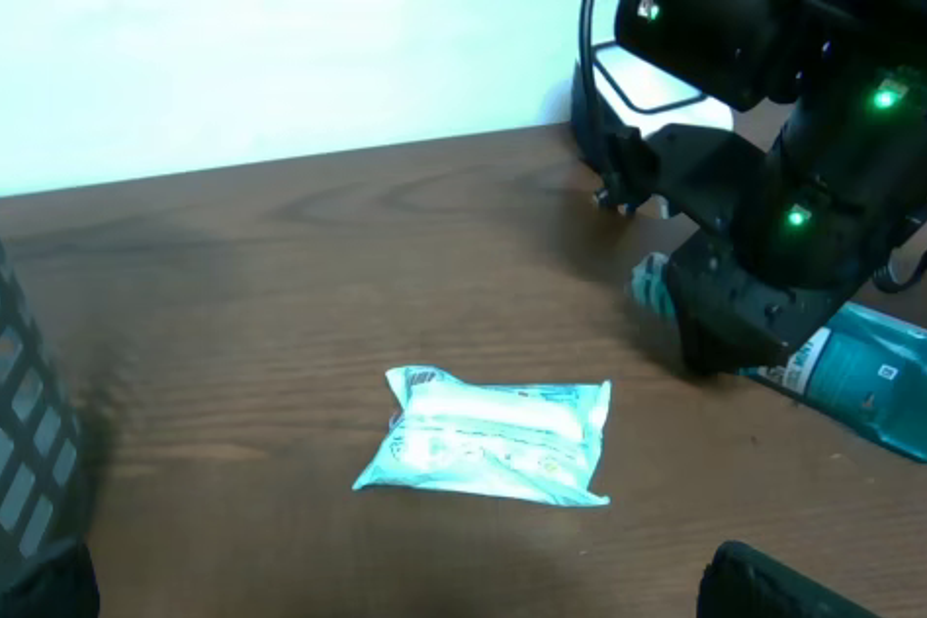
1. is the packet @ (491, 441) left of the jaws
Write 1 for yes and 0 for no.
0
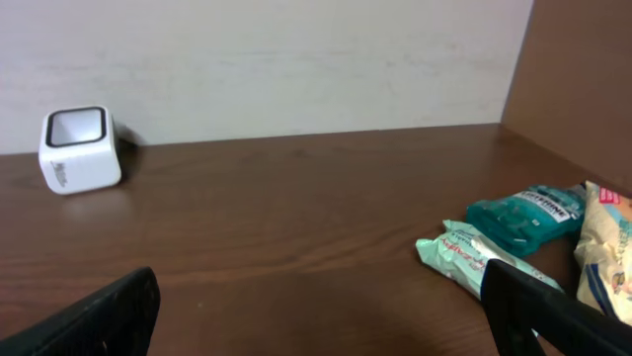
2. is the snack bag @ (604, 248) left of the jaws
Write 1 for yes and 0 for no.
0
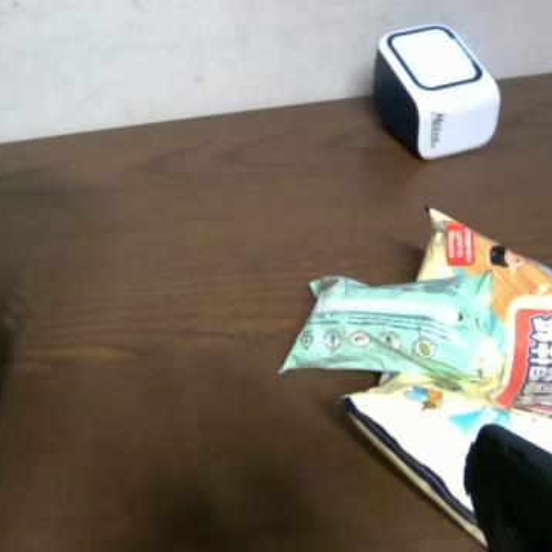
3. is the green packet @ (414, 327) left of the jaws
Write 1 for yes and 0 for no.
0
